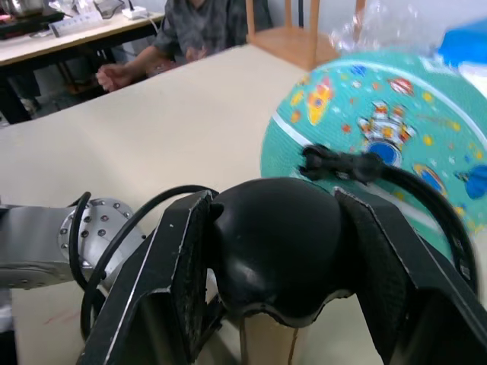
The span of the black handle located at x=277, y=251 from edge to edge is four centimetres.
